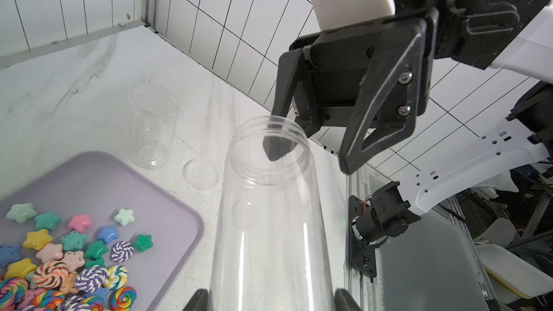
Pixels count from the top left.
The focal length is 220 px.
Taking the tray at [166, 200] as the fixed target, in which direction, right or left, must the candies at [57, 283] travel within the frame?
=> right
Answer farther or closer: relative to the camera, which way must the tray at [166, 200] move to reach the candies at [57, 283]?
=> closer
